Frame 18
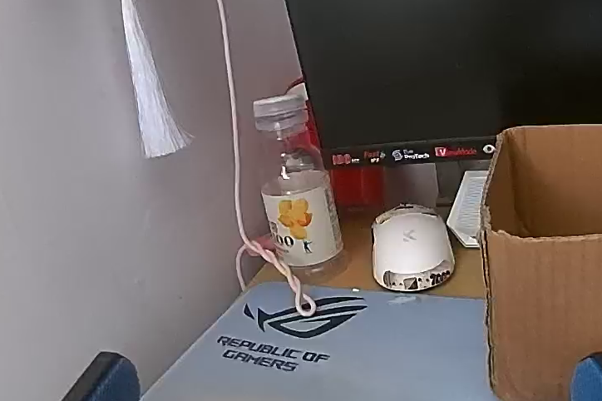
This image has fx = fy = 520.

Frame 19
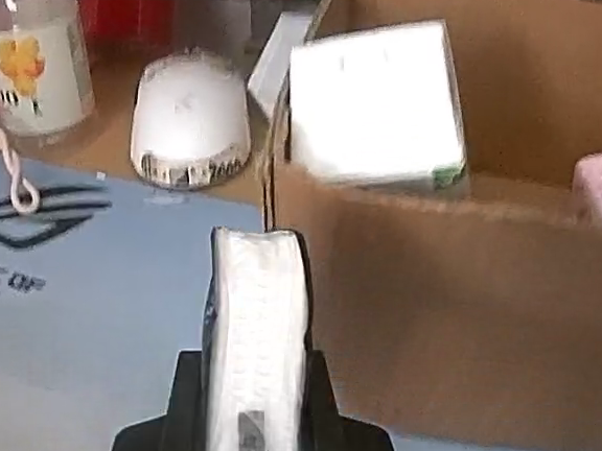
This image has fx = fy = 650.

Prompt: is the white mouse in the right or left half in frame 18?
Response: right

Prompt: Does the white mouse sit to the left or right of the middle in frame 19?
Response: left

